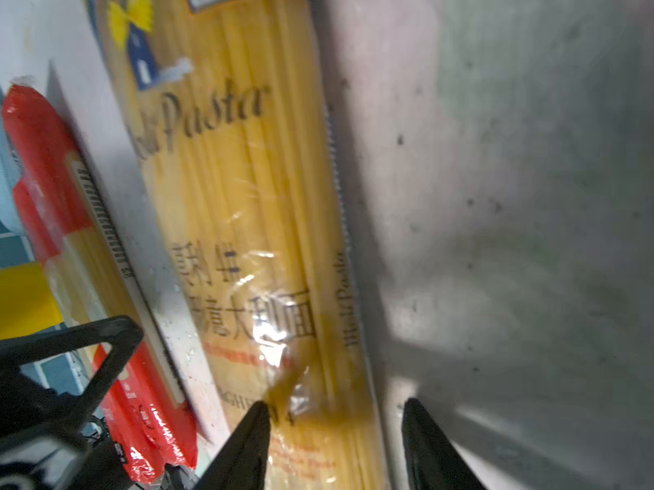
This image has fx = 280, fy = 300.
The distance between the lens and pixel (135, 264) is 21.5 cm.
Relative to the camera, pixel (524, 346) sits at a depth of 7.0 cm.
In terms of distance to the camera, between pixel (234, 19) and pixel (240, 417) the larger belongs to pixel (240, 417).
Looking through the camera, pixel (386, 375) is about 9.8 cm away.
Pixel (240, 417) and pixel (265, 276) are 5.8 cm apart.
